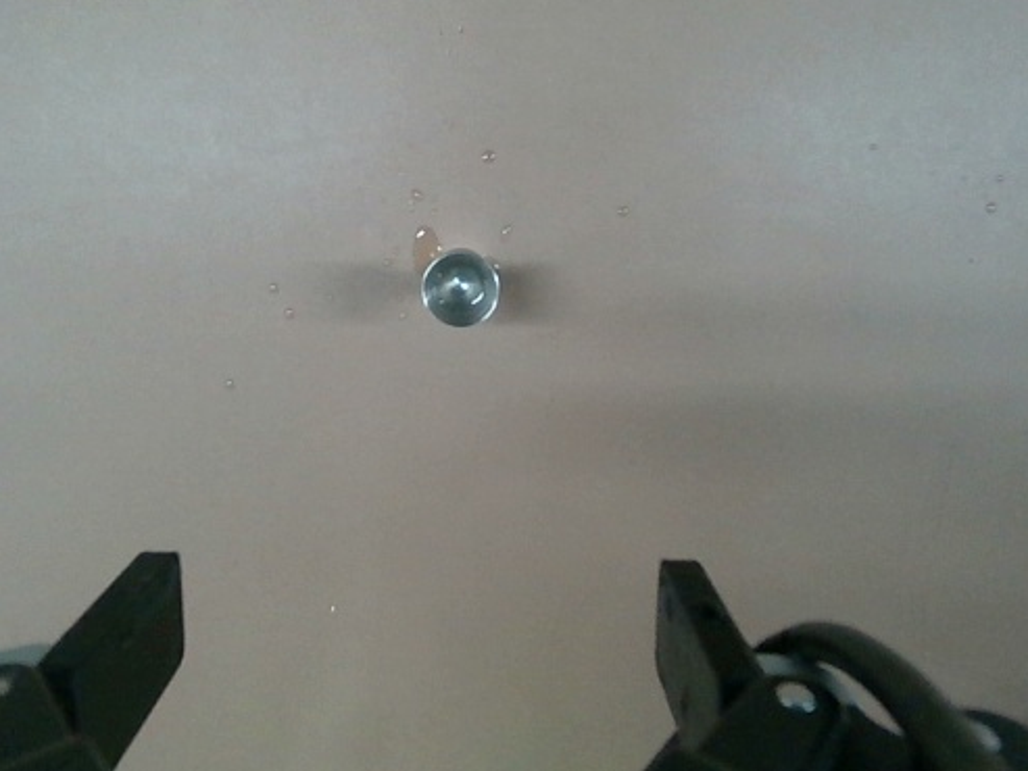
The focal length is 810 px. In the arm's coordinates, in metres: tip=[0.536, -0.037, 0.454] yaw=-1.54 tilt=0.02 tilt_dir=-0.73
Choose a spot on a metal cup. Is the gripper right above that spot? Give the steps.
Metal cup: pixel (461, 284)
Spot straight below the gripper: (452, 329)
Offset right in the picture: about 0.008 m
Offset up in the picture: about 0.042 m
Picture right, in the arm's axes = (cos(yaw), sin(yaw)) = (cos(-1.54), sin(-1.54)) = (0.031, -1.000)
Picture up, in the arm's axes = (-sin(yaw), cos(yaw)) = (1.000, 0.031)
Move = offset right * picture right + offset up * picture up = 0.008 * (0.031, -1.000) + 0.042 * (1.000, 0.031) = (0.042, -0.007) m
Goal = tip + move = (0.536, -0.037) + (0.042, -0.007) = (0.578, -0.044) m
Distance to move = sqrt(0.042^2 + (-0.007)^2) = 0.043 m
Lined up (within 0.02 m)? 0.043 >= 0.02, so no
